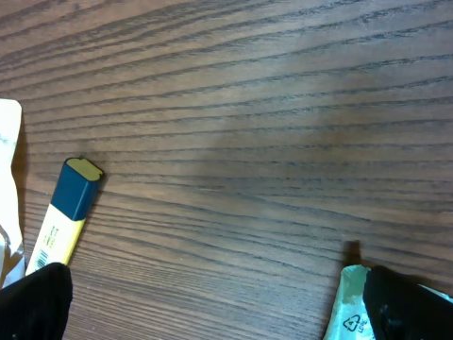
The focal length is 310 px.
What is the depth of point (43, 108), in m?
0.20
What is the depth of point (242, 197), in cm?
16.7
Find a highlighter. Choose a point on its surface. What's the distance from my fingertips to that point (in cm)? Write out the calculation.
Where the fingertips would meet: at (219, 281), depth ≈ 9.5 cm
Highlighter: at (81, 175), depth ≈ 18.2 cm
Forward = object depth - fingertip depth = 18.2 - 9.5 = 8.7 cm
Right of the fingertips ≈ -8.2 cm
Down from the fingertips ≈ -3.1 cm
Total distance = √(forward² + right² + down²) = √(8.7² + (-8.2)² + (-3.1)²) = 12.4 cm
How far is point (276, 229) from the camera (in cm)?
16.5
